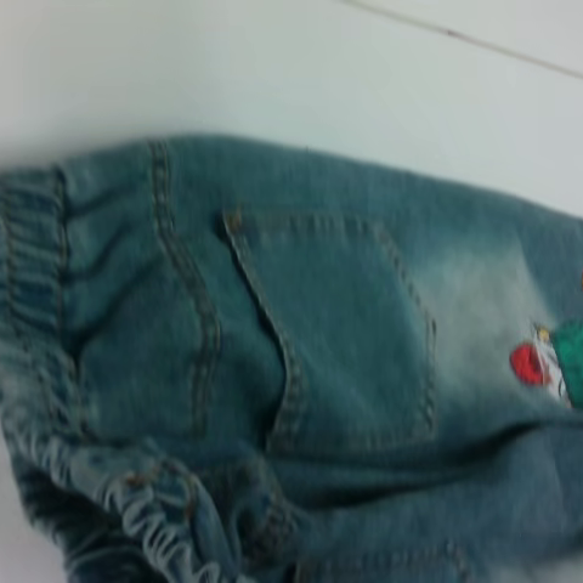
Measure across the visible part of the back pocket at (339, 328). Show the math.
Physical span ≈ 12.3 cm
Opposite edges: (318, 213), (363, 452)
Span in the image = √((363 − 318)² + (452 − 213)²) = 243 px
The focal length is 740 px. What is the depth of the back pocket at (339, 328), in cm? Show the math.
Distance from the camera = focal length × physical span ÷ span in the image = 740 × 12.3 ÷ 243 = 37.5 cm
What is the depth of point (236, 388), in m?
0.320
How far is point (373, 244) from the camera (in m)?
0.402
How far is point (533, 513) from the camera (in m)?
0.376
